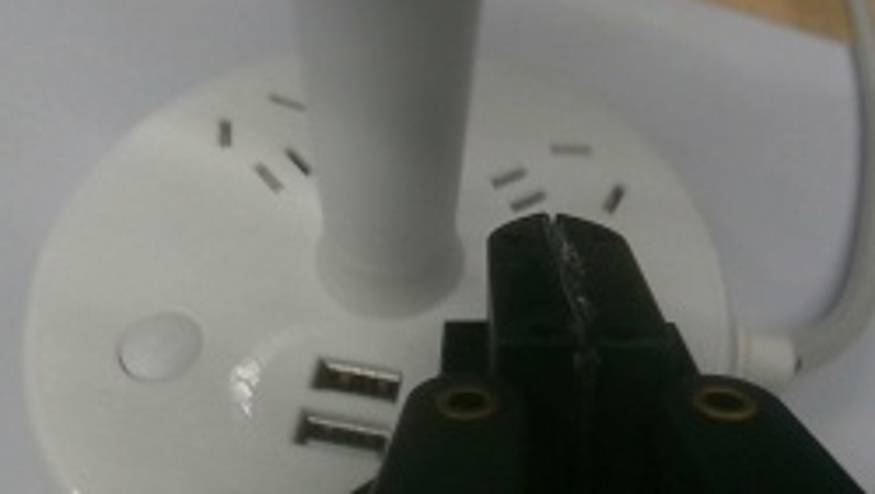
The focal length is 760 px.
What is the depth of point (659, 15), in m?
0.225
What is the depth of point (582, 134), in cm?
14.9
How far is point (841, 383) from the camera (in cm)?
15.4
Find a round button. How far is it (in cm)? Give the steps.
Pixel: (162, 338)
Opposite edges: (120, 346), (201, 346)
Apparent size = 201 - 120 = 81 px
Actual size ≈ 1.2 cm
Depth = focal length * actual size / apparent size = 760 * 1.2 / 81 = 11.3 cm
